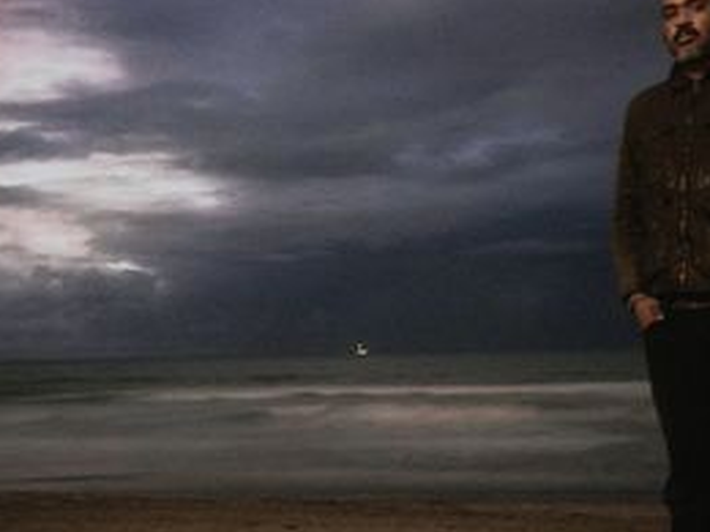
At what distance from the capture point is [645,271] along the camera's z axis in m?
3.83

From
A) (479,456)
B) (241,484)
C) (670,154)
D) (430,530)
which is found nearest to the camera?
(670,154)

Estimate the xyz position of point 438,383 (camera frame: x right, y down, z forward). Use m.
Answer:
(5.94, 8.47, 73.23)

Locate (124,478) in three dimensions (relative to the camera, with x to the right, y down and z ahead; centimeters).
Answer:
(-406, 375, 1766)

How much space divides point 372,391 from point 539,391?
9.90m

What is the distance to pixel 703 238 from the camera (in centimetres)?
364

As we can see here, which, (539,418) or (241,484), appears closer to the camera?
(241,484)

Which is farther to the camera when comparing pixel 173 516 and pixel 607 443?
pixel 607 443

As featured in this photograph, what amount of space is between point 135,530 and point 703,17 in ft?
26.2

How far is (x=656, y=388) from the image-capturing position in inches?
153

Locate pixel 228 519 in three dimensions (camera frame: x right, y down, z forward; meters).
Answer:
(-1.38, 2.76, 10.92)

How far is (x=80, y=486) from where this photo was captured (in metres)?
16.6

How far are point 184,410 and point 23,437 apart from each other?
14560mm

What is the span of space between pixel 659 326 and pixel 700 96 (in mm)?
847

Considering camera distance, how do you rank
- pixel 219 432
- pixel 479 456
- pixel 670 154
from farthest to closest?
pixel 219 432 > pixel 479 456 > pixel 670 154

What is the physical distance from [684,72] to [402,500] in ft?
35.3

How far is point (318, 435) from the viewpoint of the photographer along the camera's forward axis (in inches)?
1107

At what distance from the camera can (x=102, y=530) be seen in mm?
10010

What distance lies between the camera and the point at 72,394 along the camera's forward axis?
62.5 metres

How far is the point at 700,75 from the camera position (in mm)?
3795

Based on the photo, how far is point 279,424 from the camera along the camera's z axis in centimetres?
3298

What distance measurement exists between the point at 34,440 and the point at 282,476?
11319 millimetres

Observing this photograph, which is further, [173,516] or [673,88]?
[173,516]
